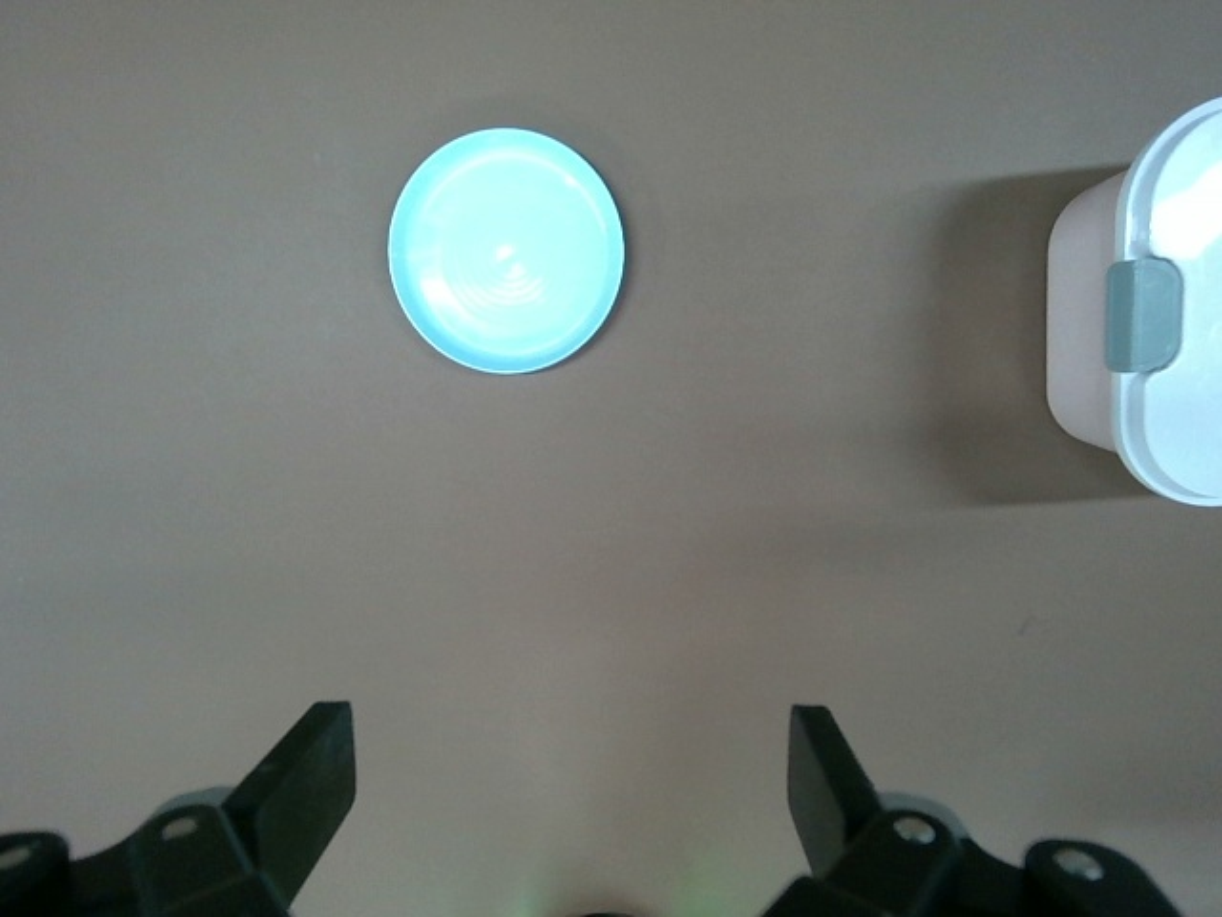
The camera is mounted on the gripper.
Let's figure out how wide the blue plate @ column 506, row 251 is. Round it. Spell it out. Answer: Nineteen centimetres
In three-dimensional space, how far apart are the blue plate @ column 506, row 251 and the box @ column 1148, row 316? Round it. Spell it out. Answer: Forty-three centimetres
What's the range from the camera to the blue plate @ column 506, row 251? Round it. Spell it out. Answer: Fifty-eight centimetres
